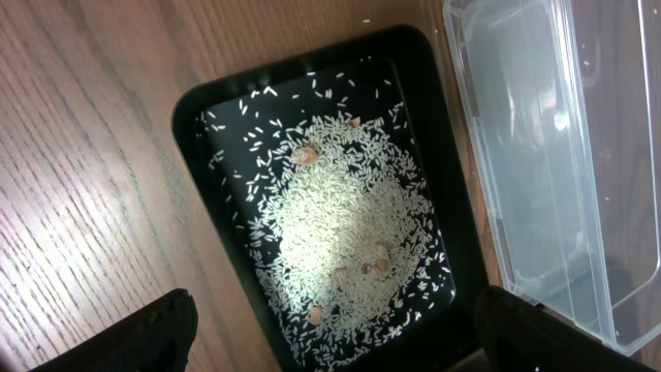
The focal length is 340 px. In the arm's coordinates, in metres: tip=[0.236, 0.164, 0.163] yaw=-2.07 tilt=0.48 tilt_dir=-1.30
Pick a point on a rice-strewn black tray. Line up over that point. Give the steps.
Rice-strewn black tray: at (384, 61)
Spot straight below the gripper: (252, 201)
Gap right in the picture ≈ 0.108 m
Gap up in the picture ≈ 0.113 m
Picture right, in the arm's axes = (cos(yaw), sin(yaw)) = (cos(-2.07), sin(-2.07)) = (-0.479, -0.878)
Picture up, in the arm's axes = (-sin(yaw), cos(yaw)) = (0.878, -0.479)
Move = gap right × picture right + gap up × picture up = 0.108 × (-0.479, -0.878) + 0.113 × (0.878, -0.479) = (0.047, -0.149) m
New position = tip + move = (0.236, 0.164) + (0.047, -0.149) = (0.283, 0.015) m
Distance to move = √(0.047² + (-0.149)²) = 0.156 m
Already lined up (within 0.02 m)? 0.156 ≥ 0.02, so no
